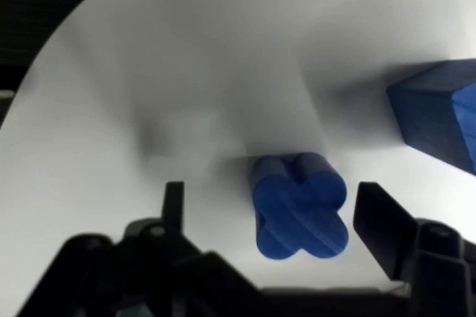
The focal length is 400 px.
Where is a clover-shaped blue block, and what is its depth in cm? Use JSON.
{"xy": [300, 215], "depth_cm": 15.9}
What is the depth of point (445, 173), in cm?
18.8
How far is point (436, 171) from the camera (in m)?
0.189
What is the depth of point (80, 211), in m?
0.217
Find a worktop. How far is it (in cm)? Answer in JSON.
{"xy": [89, 177], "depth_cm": 21.2}
